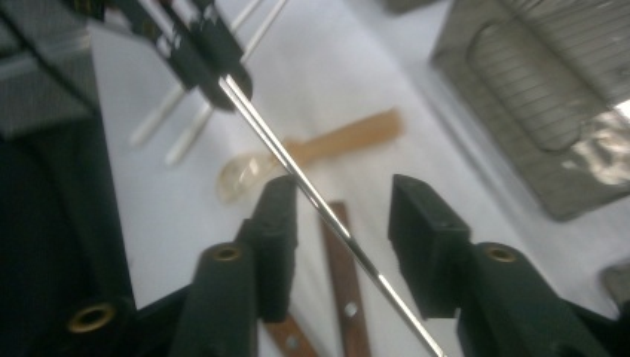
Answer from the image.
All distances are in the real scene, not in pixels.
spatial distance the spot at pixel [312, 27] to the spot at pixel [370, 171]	139 millimetres
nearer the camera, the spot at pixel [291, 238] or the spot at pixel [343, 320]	the spot at pixel [291, 238]
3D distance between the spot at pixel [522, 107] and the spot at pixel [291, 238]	174 millimetres
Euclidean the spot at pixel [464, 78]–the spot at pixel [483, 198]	84 millimetres
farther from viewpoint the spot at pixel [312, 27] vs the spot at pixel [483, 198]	the spot at pixel [312, 27]
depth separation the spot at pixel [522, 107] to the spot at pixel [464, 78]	36 millimetres
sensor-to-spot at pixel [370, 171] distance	213 millimetres
